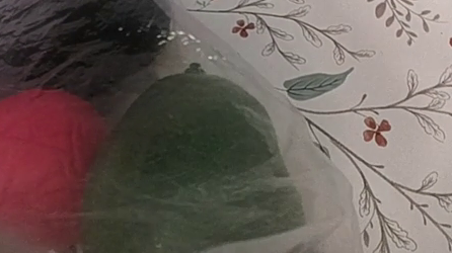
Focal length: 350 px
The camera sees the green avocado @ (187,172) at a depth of 121mm.
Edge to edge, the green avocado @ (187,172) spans 72mm.
